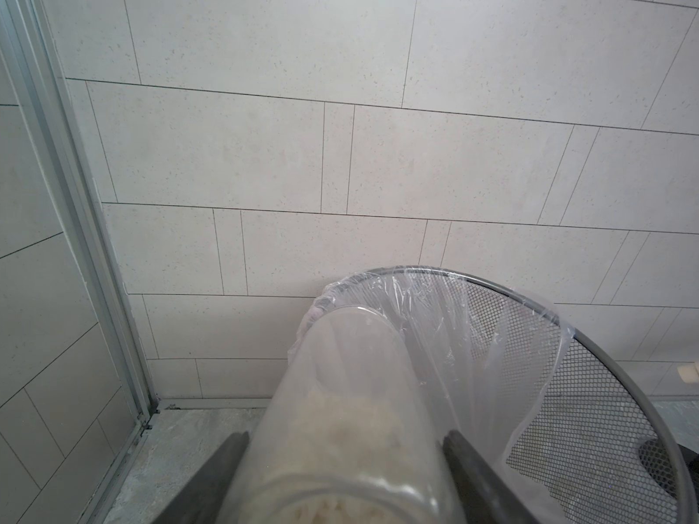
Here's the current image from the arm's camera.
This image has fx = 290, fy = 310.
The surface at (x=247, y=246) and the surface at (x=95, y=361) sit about 27.4 cm from each other.
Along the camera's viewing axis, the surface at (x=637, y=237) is 48.0 cm out.
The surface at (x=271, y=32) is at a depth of 33.7 cm.
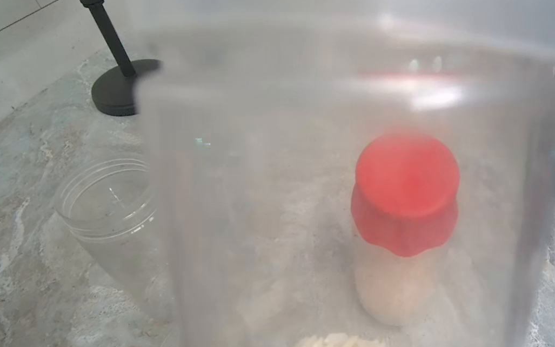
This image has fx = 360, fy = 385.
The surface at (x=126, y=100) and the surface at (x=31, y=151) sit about 12.0 cm from each other.
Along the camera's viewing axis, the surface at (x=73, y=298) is 34.7 cm out.
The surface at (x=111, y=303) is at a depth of 33.6 cm.
